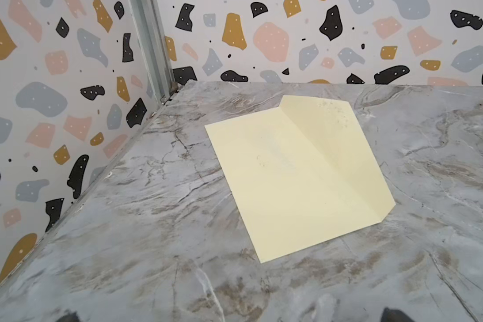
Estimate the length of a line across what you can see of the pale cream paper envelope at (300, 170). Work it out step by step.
True size ≈ 13.9 cm
Edge pixels: (234, 197), (368, 143)
Size in the image = √((368 - 234)² + (197 - 143)²) = 144 px
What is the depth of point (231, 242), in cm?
25.6
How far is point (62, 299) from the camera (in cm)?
23.2
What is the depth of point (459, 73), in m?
0.43
